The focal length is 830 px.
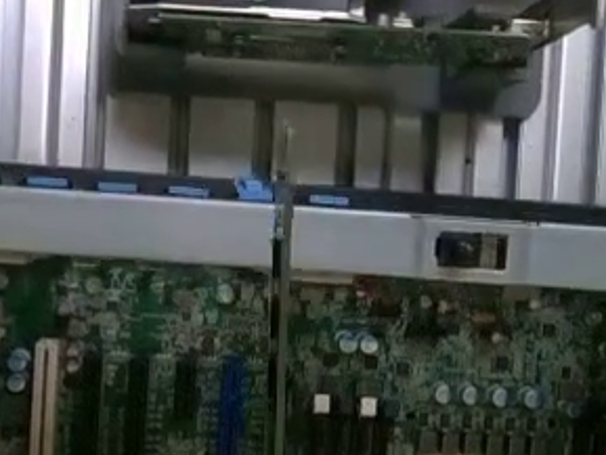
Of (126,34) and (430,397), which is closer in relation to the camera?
(126,34)

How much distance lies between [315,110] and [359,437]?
15.2cm

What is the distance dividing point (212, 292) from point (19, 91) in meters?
0.128

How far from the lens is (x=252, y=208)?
0.717ft

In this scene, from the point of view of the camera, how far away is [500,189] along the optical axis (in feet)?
1.349

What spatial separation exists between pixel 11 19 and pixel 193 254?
212mm

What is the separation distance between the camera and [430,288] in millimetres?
380

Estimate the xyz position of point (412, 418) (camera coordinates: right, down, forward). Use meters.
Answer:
(0.049, 0.087, 0.382)

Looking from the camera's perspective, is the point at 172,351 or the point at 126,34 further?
the point at 172,351

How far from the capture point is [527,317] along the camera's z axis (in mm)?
391

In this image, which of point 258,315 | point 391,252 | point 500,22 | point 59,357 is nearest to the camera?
point 391,252

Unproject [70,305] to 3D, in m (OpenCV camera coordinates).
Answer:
(-0.102, 0.034, 0.352)

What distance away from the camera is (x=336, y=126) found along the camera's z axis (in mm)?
397

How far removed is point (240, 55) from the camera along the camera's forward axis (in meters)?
0.356

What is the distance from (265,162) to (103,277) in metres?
0.093

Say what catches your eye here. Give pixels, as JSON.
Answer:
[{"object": "ram", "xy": [282, 305]}]

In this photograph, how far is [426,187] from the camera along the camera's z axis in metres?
0.404

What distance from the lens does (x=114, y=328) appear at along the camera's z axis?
35.9 centimetres
